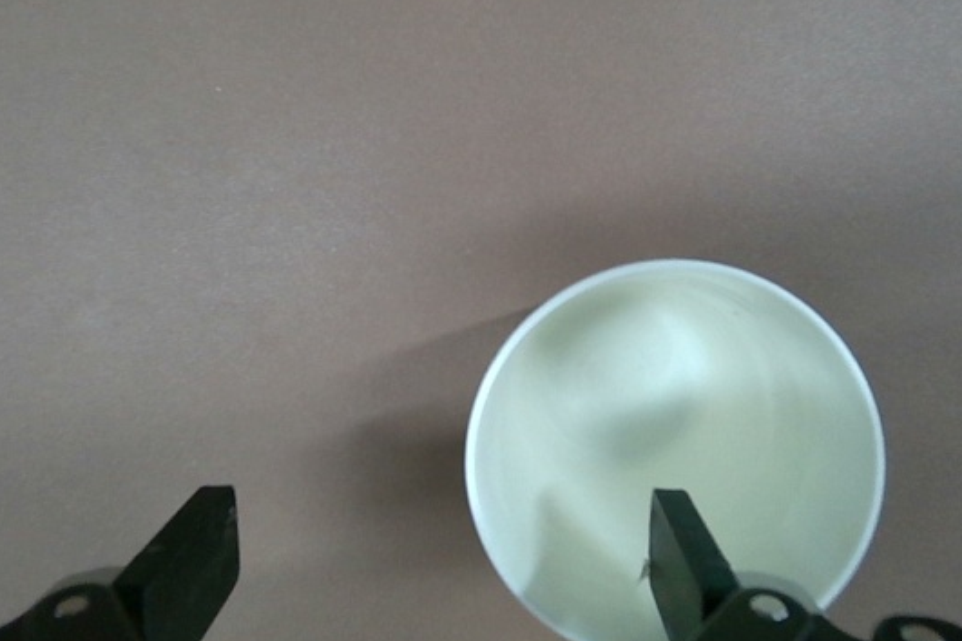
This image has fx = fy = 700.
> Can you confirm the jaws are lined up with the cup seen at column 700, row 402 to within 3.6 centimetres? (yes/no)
no
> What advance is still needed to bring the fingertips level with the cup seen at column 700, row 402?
1.5 inches
